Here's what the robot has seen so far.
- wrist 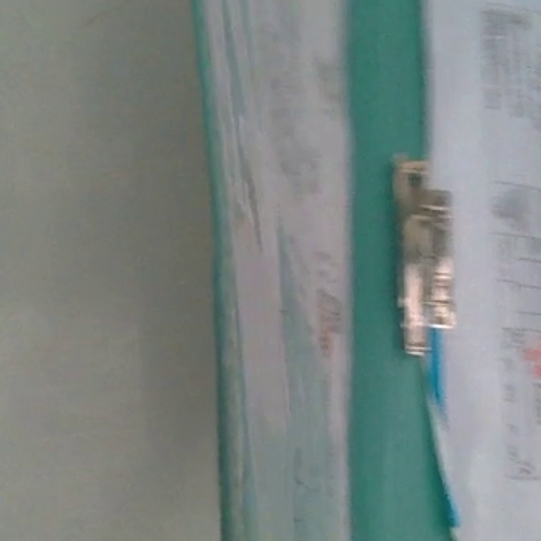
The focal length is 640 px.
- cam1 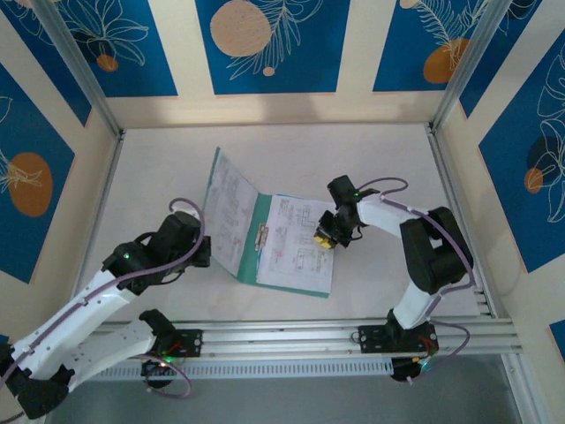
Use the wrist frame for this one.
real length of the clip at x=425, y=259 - 0.096 metres
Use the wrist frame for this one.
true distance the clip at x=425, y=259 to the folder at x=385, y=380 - 0.063 metres
